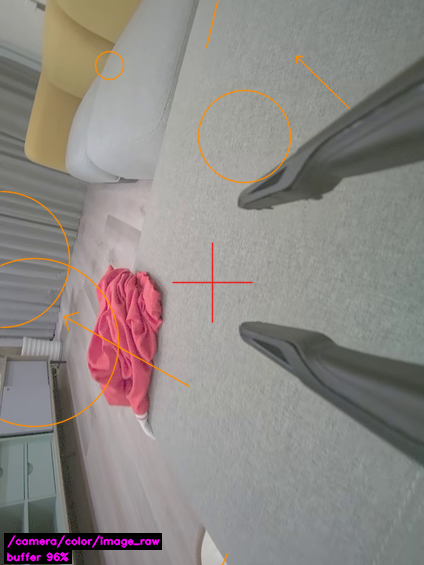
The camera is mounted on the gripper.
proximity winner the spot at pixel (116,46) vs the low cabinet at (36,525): The spot at pixel (116,46)
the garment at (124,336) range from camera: 37.2 cm
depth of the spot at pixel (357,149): 6.1 cm
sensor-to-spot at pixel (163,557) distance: 101.2 cm
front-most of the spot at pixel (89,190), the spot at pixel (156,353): The spot at pixel (156,353)
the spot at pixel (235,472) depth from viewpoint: 23.8 cm
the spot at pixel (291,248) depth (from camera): 20.8 cm
